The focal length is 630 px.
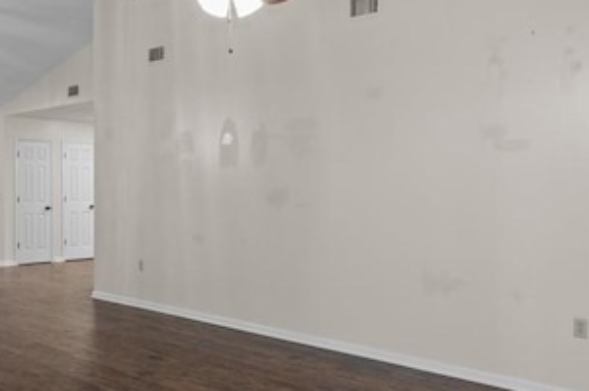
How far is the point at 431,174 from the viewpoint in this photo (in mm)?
4705

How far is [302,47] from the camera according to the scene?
17.5ft

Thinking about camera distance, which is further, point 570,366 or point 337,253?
point 337,253

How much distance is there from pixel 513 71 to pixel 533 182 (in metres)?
0.73

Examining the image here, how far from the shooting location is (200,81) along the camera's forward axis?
6.04 m

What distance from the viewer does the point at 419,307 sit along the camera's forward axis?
4754 mm

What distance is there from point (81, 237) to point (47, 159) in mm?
1526

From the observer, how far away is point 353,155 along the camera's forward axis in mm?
5064

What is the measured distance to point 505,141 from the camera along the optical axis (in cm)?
442

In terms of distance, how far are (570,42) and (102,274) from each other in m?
5.02

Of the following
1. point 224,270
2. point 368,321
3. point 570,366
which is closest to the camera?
point 570,366

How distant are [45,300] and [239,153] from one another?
9.79 ft

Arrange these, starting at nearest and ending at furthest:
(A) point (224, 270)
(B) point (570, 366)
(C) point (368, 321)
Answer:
(B) point (570, 366)
(C) point (368, 321)
(A) point (224, 270)

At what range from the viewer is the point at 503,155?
4.43 m

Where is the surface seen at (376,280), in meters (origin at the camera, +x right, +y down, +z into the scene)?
(0.59, 0.64, 4.95)

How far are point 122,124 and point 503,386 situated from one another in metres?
4.43

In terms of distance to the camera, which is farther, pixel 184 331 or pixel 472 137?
pixel 184 331

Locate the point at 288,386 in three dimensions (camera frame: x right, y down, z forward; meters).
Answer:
(-0.05, 1.25, 4.18)

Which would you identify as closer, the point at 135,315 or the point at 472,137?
the point at 472,137

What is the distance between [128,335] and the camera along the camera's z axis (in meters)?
5.31

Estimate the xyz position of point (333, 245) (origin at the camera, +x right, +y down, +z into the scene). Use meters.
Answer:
(0.28, 0.40, 5.17)

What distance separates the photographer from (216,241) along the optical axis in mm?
5937

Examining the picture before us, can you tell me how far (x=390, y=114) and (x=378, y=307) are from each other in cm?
144
